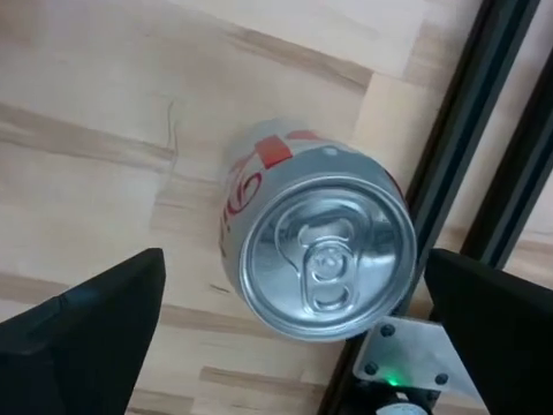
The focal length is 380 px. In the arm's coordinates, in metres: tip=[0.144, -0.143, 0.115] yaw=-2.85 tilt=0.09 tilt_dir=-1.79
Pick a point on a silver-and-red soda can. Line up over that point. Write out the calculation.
Silver-and-red soda can: pixel (318, 249)
Going straight down, the gripper lands at: (304, 260)
Offset right in the image: about 0.005 m
Offset up in the image: about 0.003 m
Image right, in the arm's axes = (cos(yaw), sin(yaw)) = (cos(-2.85), sin(-2.85)) = (-0.958, -0.287)
Image up, in the arm's axes = (-sin(yaw), cos(yaw)) = (0.287, -0.958)
Move = offset right * image right + offset up * image up = 0.005 * (-0.958, -0.287) + 0.003 * (0.287, -0.958) = (-0.004, -0.004) m
New position = tip + move = (0.144, -0.143) + (-0.004, -0.004) = (0.140, -0.147) m
Length of the move = sqrt((-0.004)^2 + (-0.004)^2) = 0.006 m
Lined up already (within 0.02 m)? 0.006 < 0.02, so yes
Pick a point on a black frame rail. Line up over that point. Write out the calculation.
Black frame rail: pixel (531, 150)
Going straight down, the gripper lands at: (304, 260)
Offset right in the image: about 0.154 m
Offset up in the image: about 0.017 m
Image right, in the arm's axes = (cos(yaw), sin(yaw)) = (cos(-2.85), sin(-2.85)) = (-0.958, -0.287)
Image up, in the arm's axes = (-sin(yaw), cos(yaw)) = (0.287, -0.958)
Move = offset right * image right + offset up * image up = 0.154 * (-0.958, -0.287) + 0.017 * (0.287, -0.958) = (-0.143, -0.060) m
New position = tip + move = (0.144, -0.143) + (-0.143, -0.060) = (0.001, -0.203) m
Length of the move = sqrt((-0.143)^2 + (-0.060)^2) = 0.155 m
Lined up already (within 0.02 m)? 0.155 >= 0.02, so no
